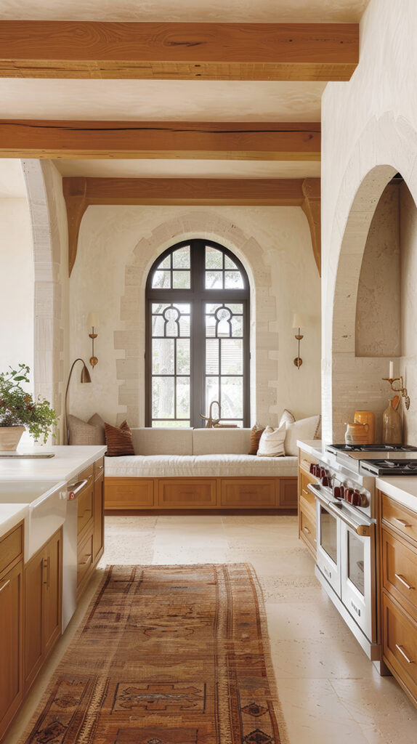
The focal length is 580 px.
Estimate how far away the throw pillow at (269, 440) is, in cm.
593.8
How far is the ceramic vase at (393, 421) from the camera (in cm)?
374.4
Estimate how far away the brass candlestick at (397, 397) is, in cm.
383.0
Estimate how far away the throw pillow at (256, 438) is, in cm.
628.5
